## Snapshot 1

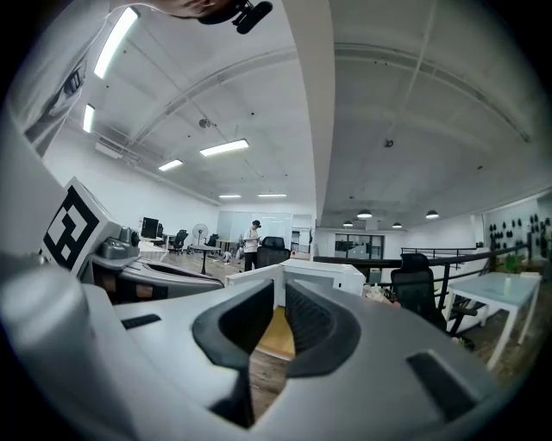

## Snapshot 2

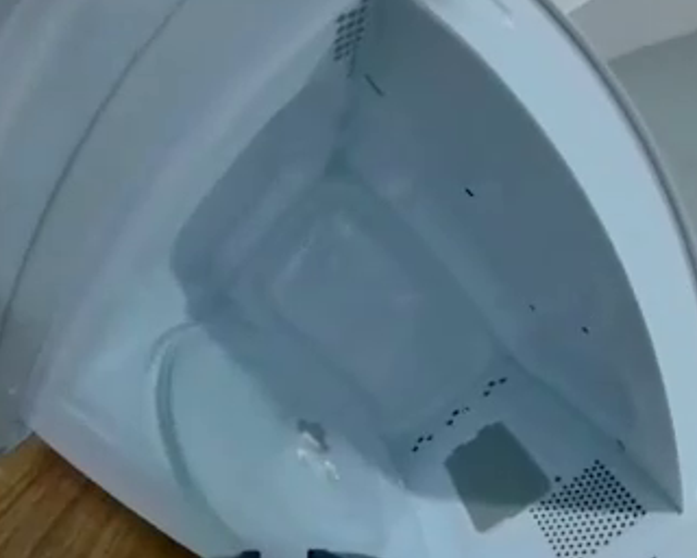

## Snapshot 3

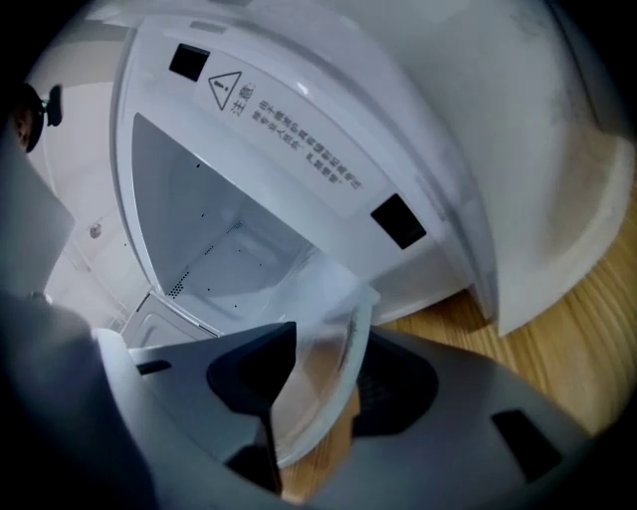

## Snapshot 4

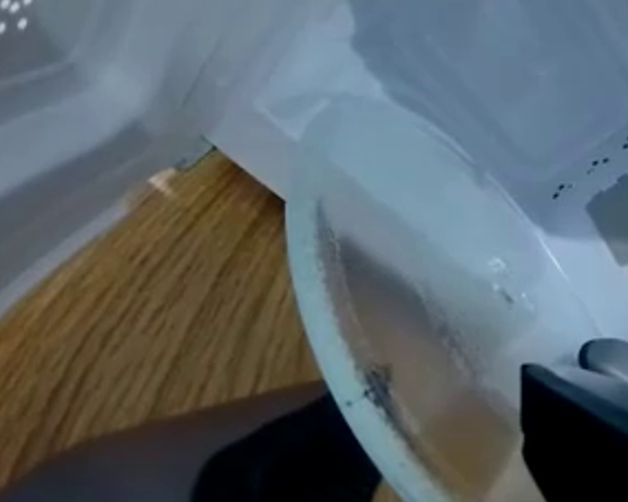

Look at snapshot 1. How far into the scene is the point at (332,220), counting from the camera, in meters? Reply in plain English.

Roughly 4.56 metres from the viewpoint.

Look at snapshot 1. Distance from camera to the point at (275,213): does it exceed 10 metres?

No.

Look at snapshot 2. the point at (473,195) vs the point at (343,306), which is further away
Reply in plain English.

My answer is the point at (343,306).

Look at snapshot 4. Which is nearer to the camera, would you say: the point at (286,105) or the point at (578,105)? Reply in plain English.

The point at (286,105), by the look of it.

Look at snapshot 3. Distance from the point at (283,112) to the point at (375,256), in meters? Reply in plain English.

I get 0.06 metres.

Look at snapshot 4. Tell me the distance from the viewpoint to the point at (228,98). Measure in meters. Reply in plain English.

The depth is 0.12 metres.

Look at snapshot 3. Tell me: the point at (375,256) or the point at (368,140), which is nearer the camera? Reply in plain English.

Going with the point at (368,140).

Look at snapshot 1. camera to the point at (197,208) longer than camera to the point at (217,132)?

Yes.

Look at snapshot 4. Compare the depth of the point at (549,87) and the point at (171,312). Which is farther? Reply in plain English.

That's the point at (549,87).

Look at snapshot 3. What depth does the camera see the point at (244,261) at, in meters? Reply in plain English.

0.34 metres, roughly.

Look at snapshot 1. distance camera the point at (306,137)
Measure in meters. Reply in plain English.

It's roughly 2.42 metres from the lens.

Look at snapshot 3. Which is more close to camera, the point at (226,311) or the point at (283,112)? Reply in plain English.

The point at (283,112), by the look of it.

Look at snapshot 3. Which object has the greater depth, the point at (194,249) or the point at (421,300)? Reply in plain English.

It's the point at (194,249).

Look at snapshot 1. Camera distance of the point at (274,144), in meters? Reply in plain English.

It's about 2.72 metres away.

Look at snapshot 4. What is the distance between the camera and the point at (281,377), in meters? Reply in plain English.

Maybe 0.13 metres.

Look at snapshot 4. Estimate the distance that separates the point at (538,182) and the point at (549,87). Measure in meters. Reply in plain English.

Close to 0.12 metres.

